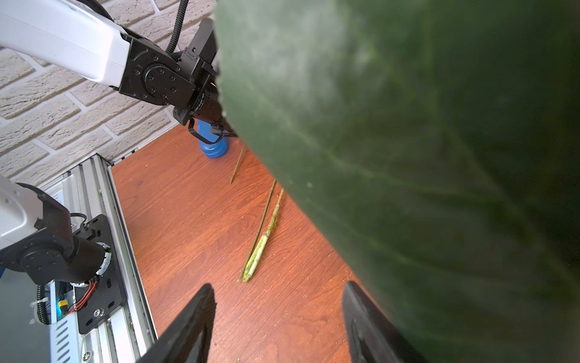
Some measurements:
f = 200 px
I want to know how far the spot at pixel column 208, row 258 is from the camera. 34.8 centimetres
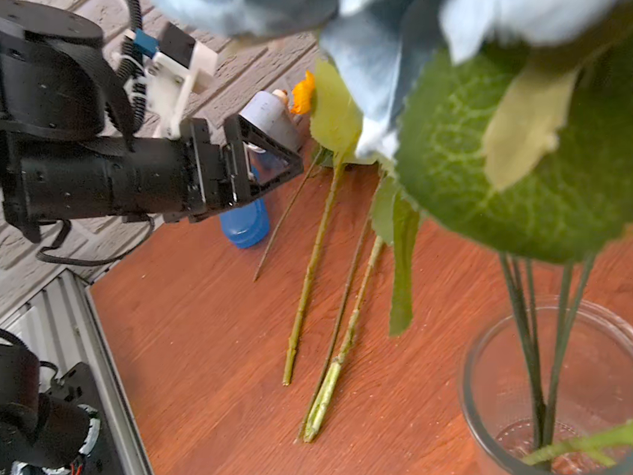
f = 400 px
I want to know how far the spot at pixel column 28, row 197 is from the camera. 28.4 centimetres
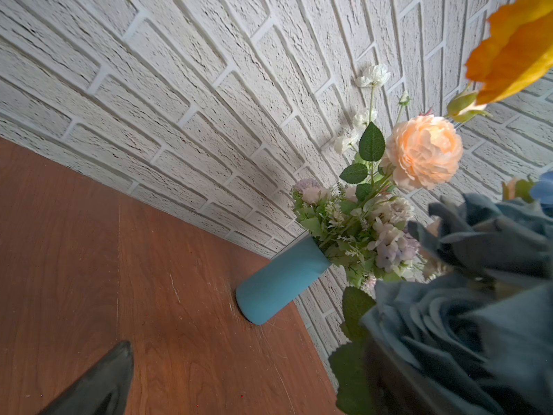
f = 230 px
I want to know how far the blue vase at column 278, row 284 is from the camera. 48.2 centimetres
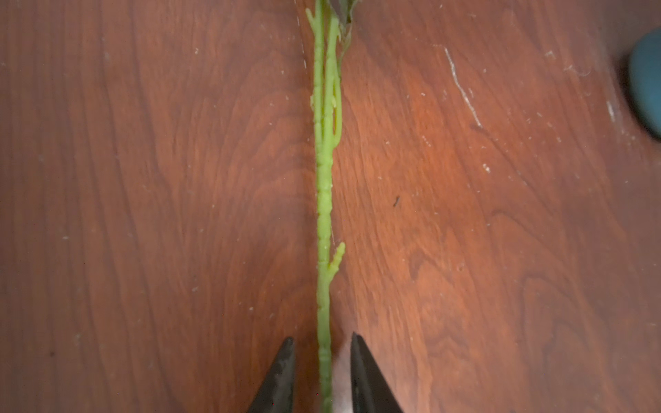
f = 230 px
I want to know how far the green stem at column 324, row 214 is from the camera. 10.5 centimetres
